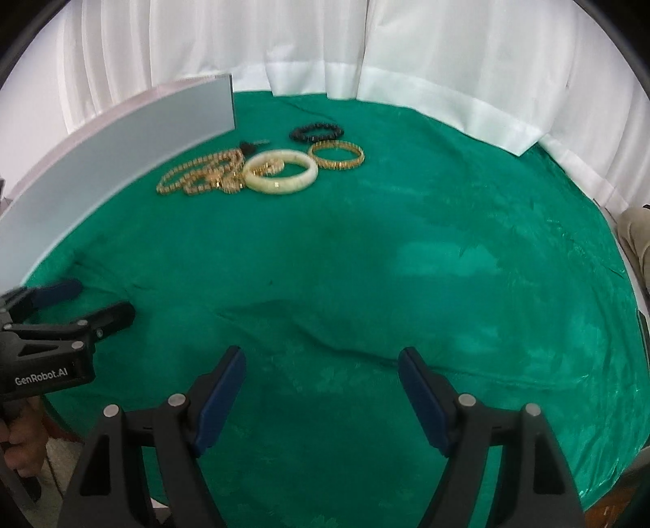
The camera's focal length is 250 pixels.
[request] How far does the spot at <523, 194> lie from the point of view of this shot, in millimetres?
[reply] About 260 millimetres
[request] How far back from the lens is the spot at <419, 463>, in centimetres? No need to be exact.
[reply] About 10 centimetres
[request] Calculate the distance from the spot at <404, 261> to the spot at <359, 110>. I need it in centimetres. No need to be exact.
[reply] About 38 centimetres
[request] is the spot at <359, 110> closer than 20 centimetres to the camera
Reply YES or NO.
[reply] NO
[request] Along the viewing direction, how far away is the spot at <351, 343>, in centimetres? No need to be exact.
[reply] About 14 centimetres
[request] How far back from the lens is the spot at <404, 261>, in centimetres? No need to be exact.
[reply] About 17 centimetres
